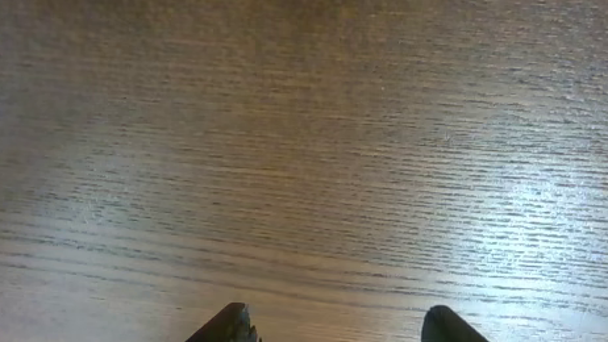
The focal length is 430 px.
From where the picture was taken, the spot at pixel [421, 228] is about 16.3 centimetres away.
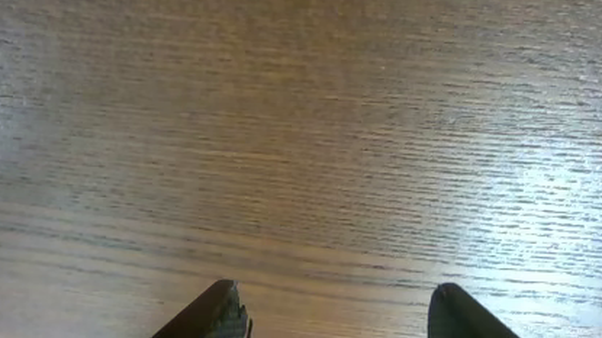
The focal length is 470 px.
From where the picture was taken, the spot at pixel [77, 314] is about 24.1 centimetres away.
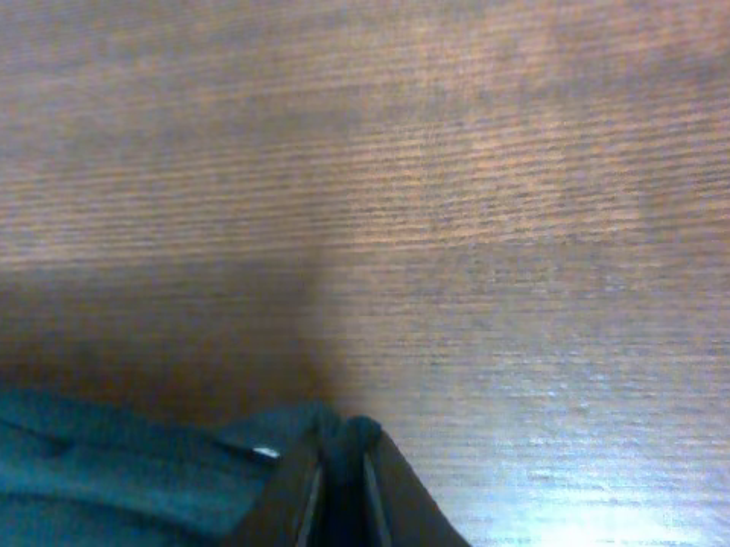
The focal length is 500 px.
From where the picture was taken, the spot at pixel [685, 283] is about 14.5 centimetres away.
